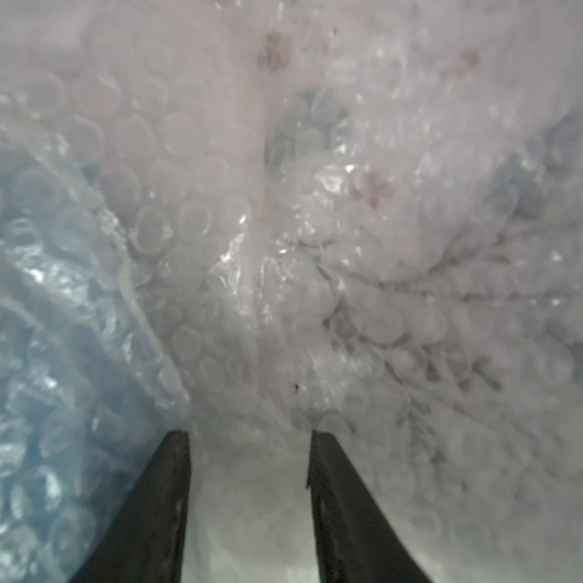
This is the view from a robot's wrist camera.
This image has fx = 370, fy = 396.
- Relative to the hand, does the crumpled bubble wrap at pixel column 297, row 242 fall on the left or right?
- right
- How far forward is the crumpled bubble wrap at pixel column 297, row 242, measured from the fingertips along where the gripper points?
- approx. 36 millimeters
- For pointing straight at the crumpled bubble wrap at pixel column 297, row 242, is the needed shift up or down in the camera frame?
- up
